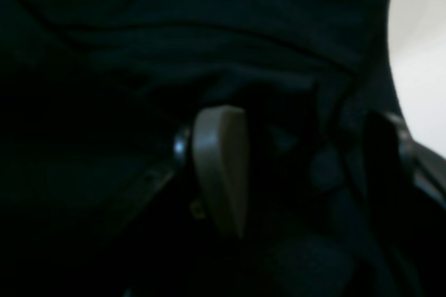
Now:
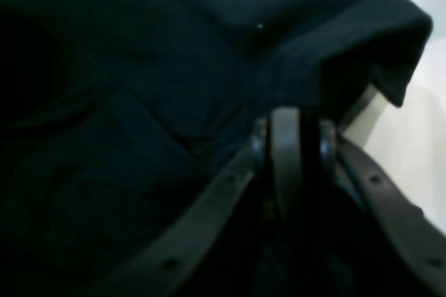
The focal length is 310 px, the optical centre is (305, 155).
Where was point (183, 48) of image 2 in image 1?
out of view
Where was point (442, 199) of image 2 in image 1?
out of view
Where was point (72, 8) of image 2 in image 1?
out of view
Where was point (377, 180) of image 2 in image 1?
on the gripper
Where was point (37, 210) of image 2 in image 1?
out of view
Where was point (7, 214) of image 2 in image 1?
out of view
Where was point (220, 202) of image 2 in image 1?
on the gripper
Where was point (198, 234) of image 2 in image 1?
on the gripper
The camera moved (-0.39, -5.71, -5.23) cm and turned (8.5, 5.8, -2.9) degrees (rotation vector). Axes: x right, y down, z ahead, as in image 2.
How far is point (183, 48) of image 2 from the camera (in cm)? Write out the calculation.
In image 1: out of view, so can't triangulate
Depth: about 16.8 cm
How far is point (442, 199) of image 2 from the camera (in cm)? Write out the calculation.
In image 1: out of view, so can't triangulate
Depth: about 20.7 cm
